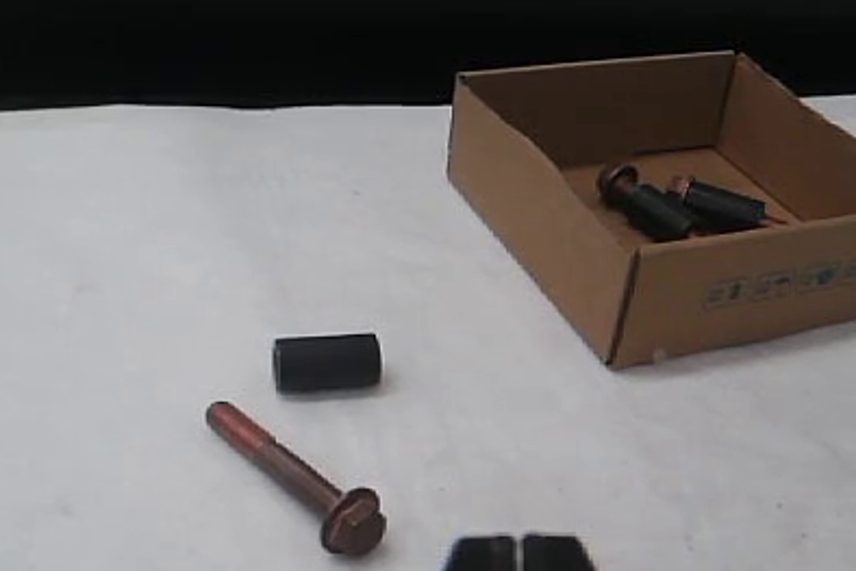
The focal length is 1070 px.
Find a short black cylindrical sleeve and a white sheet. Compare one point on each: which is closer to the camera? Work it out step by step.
Short black cylindrical sleeve: at (326, 361), depth ≈ 34.3 cm
White sheet: at (29, 237), depth ≈ 39.6 cm
Comparison: 34.3 < 39.6
Closer to the camera: short black cylindrical sleeve
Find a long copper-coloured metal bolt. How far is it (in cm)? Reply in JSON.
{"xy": [292, 478], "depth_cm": 30.3}
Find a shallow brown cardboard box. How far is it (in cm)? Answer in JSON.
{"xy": [789, 283], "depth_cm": 39.6}
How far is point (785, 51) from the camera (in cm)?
64.8
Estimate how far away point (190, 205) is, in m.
0.429
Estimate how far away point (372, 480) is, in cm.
32.0
